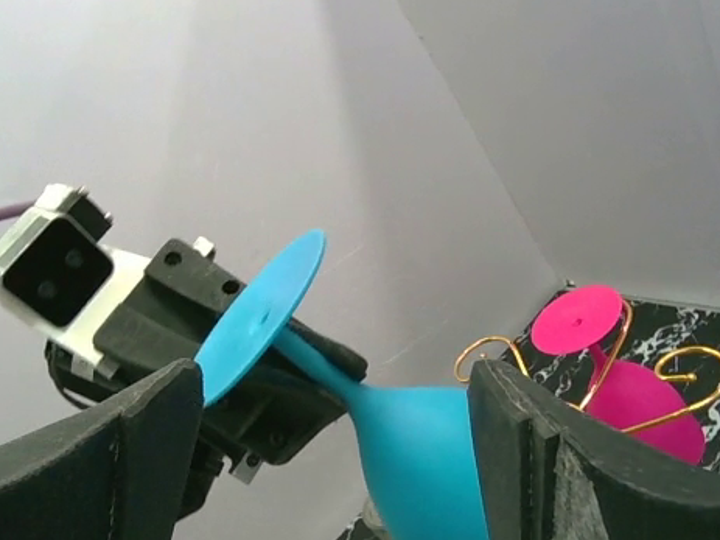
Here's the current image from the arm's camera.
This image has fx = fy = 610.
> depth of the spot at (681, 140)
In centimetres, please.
77
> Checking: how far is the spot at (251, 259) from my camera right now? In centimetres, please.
88
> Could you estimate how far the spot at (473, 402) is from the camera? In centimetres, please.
14
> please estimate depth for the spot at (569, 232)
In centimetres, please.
104
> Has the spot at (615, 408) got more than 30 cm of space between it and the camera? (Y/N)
Y
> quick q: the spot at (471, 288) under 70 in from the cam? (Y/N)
Y
